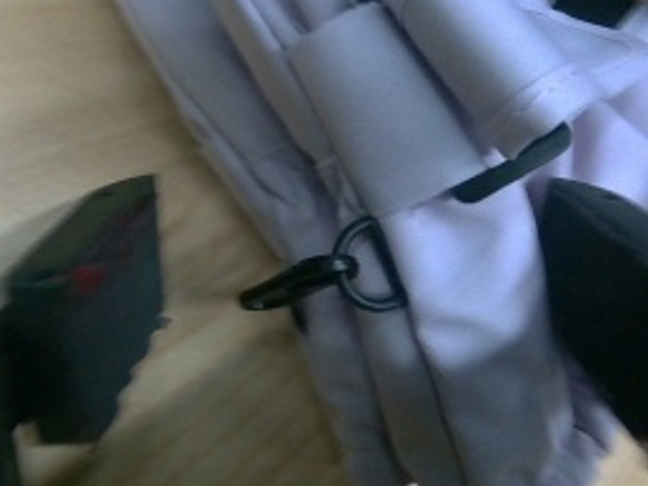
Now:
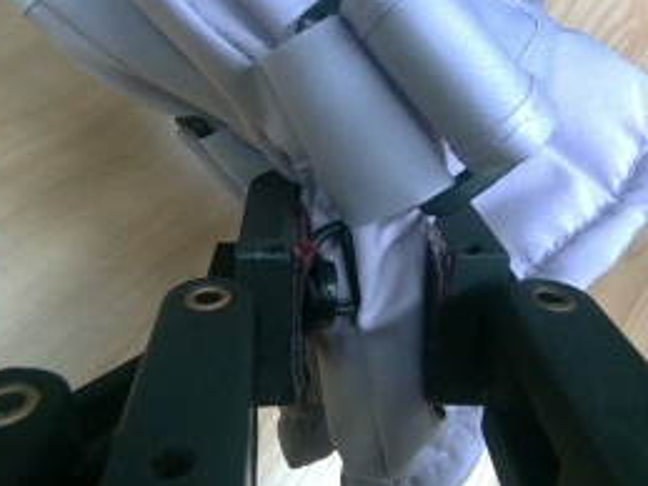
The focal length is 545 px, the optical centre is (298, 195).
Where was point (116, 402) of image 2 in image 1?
on the gripper
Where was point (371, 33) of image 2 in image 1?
moved
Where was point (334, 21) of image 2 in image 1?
moved
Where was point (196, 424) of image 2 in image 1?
on the gripper
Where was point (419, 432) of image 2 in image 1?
moved
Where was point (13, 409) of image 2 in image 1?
on the gripper
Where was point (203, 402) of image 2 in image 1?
on the gripper
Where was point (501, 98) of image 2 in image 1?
moved
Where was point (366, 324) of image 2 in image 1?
moved
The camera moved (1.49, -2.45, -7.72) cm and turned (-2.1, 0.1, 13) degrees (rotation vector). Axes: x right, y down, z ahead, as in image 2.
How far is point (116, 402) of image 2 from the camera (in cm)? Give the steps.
In image 1: it moves with the camera, so can't triangulate
Estimated depth ≈ 6.9 cm
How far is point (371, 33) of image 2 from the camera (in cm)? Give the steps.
In image 1: it moved, so can't triangulate
Estimated depth ≈ 7.4 cm
